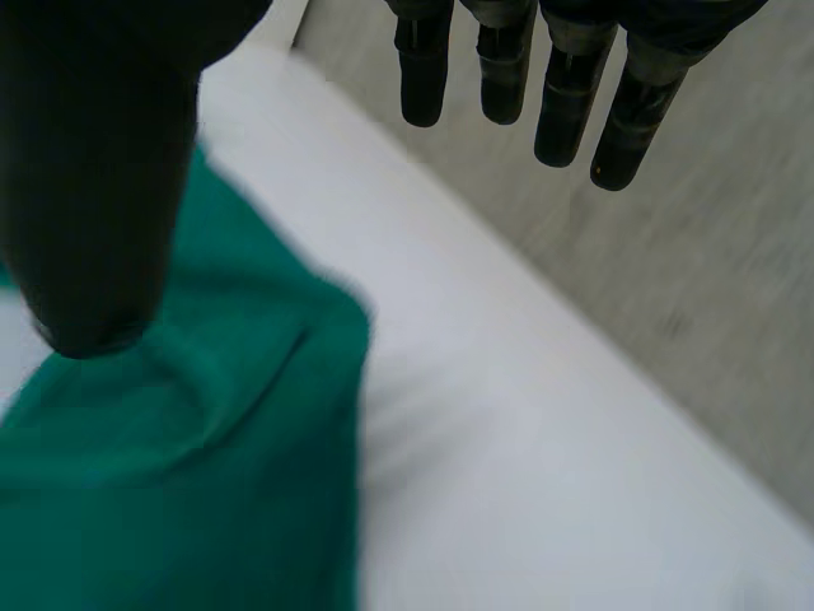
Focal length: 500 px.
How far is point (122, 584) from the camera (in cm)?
20.1
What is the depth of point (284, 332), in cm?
32.4
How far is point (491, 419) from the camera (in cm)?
40.0
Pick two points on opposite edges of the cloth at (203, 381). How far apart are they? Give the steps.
True size ≈ 18.6 cm
Opposite edges: (29, 381), (359, 381)
Apparent size = 359 - 29 = 330 px
